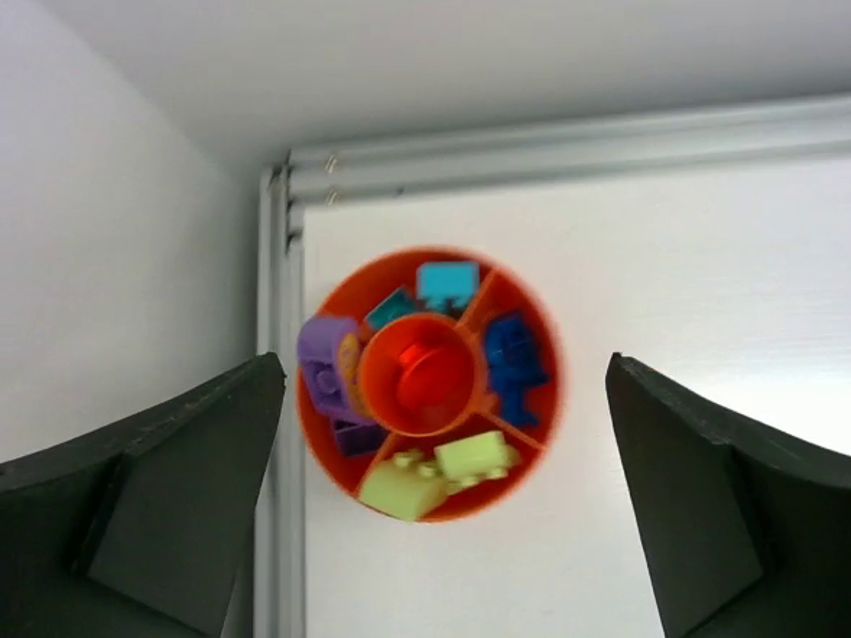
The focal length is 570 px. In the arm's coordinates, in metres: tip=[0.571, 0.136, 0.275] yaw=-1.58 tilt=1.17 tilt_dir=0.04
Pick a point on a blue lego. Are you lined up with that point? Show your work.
Blue lego: at (448, 285)
Going straight down, the gripper lands at: (483, 421)
Gap right in the image ≈ -0.019 m
Gap up in the image ≈ 0.076 m
Image right, in the arm's axes = (cos(yaw), sin(yaw)) = (cos(-1.58), sin(-1.58)) = (-0.009, -1.000)
Image up, in the arm's axes = (-sin(yaw), cos(yaw)) = (1.000, -0.009)
Move = gap right · image right + gap up · image up = -0.019 · (-0.009, -1.000) + 0.076 · (1.000, -0.009) = (0.076, 0.018) m
Target = tip + move = (0.571, 0.136) + (0.076, 0.018) = (0.647, 0.154) m
Length of the move = √(0.076² + 0.018²) = 0.078 m
Lined up (within 0.02 m)? 0.078 ≥ 0.02, so no
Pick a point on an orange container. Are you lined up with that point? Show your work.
Orange container: at (422, 378)
Going straight down, the gripper lands at: (483, 421)
Gap right in the image ≈ -0.040 m
Gap up in the image ≈ 0.030 m
Image right, in the arm's axes = (cos(yaw), sin(yaw)) = (cos(-1.58), sin(-1.58)) = (-0.009, -1.000)
Image up, in the arm's axes = (-sin(yaw), cos(yaw)) = (1.000, -0.009)
Move = gap right · image right + gap up · image up = -0.040 · (-0.009, -1.000) + 0.030 · (1.000, -0.009) = (0.030, 0.040) m
Target = tip + move = (0.571, 0.136) + (0.030, 0.040) = (0.601, 0.176) m
Length of the move = √(0.030² + 0.040²) = 0.050 m
Lined up (within 0.02 m)? 0.050 ≥ 0.02, so no
